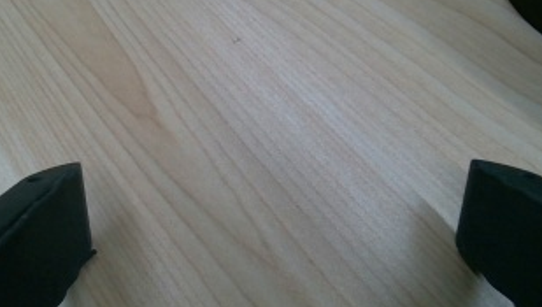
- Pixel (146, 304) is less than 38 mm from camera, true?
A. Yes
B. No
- B.
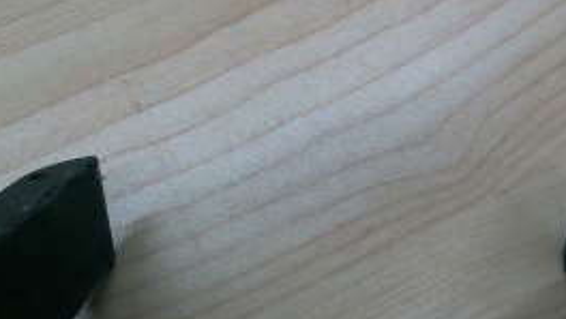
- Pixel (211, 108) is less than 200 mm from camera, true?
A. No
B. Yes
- B.
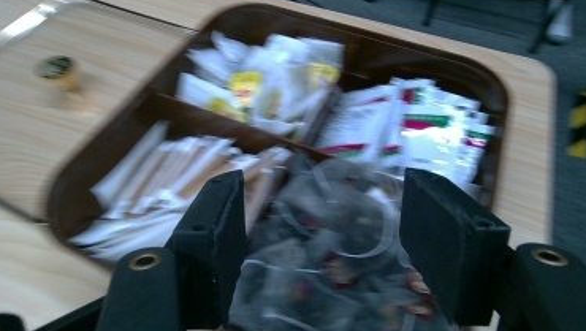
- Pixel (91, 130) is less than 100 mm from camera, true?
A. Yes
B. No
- B.
